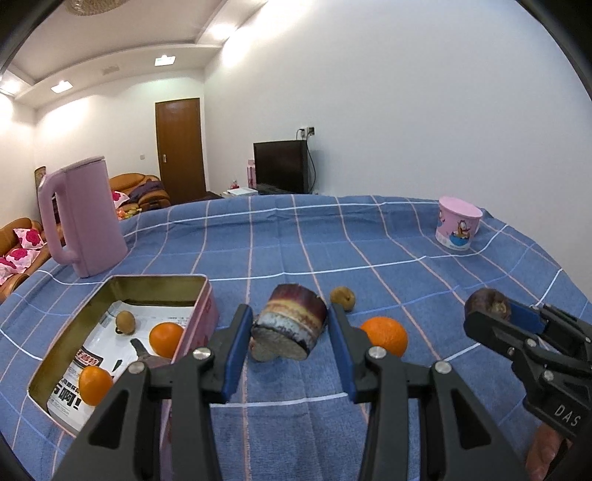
[request] How much distance separates the camera from the small brown fruit at (125, 321)? No need to be exact.
[reply] 0.2 m
[request] Would you say the open tin box at (155, 287) sits under 0.18 m away from the camera?
[a] No [b] Yes
[reply] [a]
[request] Let me check the distance from the small brown fruit at (125, 321) to point (310, 127).
[a] 1.0 m [b] 1.8 m
[reply] [b]
[request] What's the camera depth reading for point (374, 159)?
[a] 8.0 m [b] 2.3 m [c] 4.3 m [d] 1.2 m
[reply] [d]
[request] Which one's further back, point (435, 339) or point (310, 127)?
[a] point (310, 127) [b] point (435, 339)
[reply] [a]
